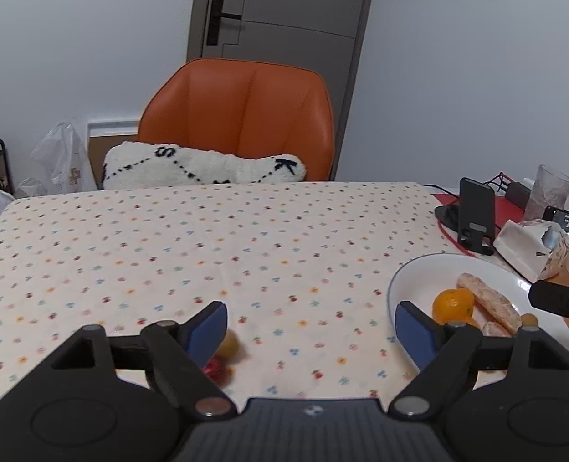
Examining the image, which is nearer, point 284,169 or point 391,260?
point 391,260

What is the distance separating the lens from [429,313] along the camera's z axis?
0.986ft

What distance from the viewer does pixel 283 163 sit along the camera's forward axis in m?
0.706

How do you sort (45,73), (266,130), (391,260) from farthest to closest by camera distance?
(45,73) → (266,130) → (391,260)

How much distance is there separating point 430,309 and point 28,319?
381 millimetres

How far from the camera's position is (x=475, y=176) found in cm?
99.3

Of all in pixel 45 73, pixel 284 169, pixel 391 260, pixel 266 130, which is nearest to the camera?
pixel 391 260

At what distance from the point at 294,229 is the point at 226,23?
1.374 metres

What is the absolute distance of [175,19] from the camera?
128.4cm

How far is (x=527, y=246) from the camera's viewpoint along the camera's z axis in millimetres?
363

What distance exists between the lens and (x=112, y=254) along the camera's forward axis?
331 mm

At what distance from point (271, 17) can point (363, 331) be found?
61.94 inches

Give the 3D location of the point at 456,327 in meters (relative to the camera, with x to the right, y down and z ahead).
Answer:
(0.056, 0.032, 0.098)

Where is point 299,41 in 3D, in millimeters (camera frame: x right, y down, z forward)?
(58, -939, 1496)

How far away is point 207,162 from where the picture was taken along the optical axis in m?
0.716

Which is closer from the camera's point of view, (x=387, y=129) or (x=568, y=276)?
(x=568, y=276)

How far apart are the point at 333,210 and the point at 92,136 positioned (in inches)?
55.63

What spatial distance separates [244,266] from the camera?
346 millimetres

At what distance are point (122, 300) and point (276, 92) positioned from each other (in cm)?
61.9

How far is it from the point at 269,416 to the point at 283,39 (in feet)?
5.632

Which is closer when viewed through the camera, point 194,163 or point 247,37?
point 194,163

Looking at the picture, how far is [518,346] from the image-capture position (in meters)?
0.073

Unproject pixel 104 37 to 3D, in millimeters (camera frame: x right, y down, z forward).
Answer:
(-853, -875, 1214)
